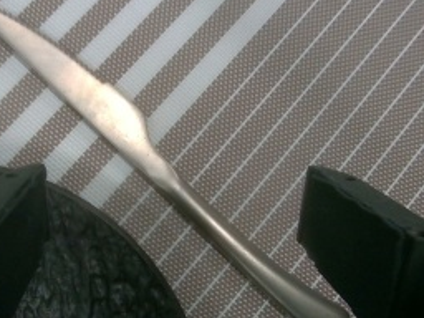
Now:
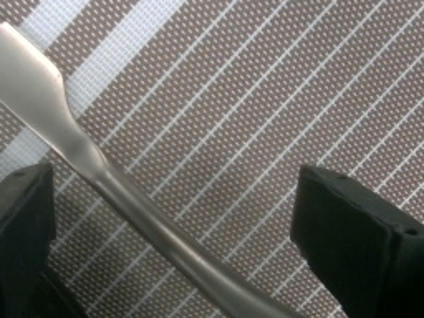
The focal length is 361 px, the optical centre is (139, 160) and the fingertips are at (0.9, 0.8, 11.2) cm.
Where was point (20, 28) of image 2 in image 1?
[115, 87]
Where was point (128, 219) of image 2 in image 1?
[191, 223]
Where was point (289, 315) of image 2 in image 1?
[328, 306]
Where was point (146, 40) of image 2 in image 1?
[200, 93]
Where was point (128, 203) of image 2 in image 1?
[191, 211]
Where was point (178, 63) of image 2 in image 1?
[223, 108]
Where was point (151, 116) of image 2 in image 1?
[206, 145]
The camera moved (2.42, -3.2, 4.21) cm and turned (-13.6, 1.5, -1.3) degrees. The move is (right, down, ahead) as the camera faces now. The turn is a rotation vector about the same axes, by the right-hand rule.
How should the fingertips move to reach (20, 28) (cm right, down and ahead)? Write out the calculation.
Same point in image 1: (115, 87)
Lens distortion: small
Corrected for the turn = (115, 87) rotated by (13.6, -1.5, 1.3) degrees = (106, -10)
Disparity in x = 106 − 20 = 86 px
Pixels from centre = 106 − 139 = -33 px
Depth = (focal length × move right − pixels from centre × move ahead) / disparity = (361 × 2.42 − (-33) × 4.21) / 86 = (873.62 − (-138.93)) / 86 = 1012.55 / 86 = 11.8 cm
Right of the camera = (x − centre x) × depth / focal length = (20 − 139) × 11.8 / 361 = -3.9 cm
Down from the camera = (y − centre y) × depth / focal length = (28 − 160) × 11.8 / 361 = -4.3 cm
Offset = (right, down, depth) − fingertips = (-3.9, -4.3, 11.8) − (0.9, 0.8, 11.2) = (-4.8, -5.1, 0.6) cm
Would the fingertips close on that exact spot? no
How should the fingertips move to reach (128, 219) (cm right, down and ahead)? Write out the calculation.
Same point in image 1: (191, 223)
Lens distortion: small
Corrected for the turn = (191, 223) rotated by (13.6, -1.5, 1.3) degrees = (180, 138)
Disparity in y = 138 − 219 = -81 px
Pixels from centre = 138 − 160 = -22 px
Depth = (focal length × move down − pixels from centre × move ahead) / disparity = (361 × (-3.2) − (-22) × 4.21) / (-81) = (-1155.2 − (-92.62)) / (-81) = -1062.58 / (-81) = 13.1 cm
Right of the camera = (x − centre x) × depth / focal length = (128 − 139) × 13.1 / 361 = -0.4 cm
Down from the camera = (y − centre y) × depth / focal length = (219 − 160) × 13.1 / 361 = 2.1 cm
Offset = (right, down, depth) − fingertips = (-0.4, 2.1, 13.1) − (0.9, 0.8, 11.2) = (-1.3, 1.3, 1.9) cm
Would the fingertips close on that exact spot? no
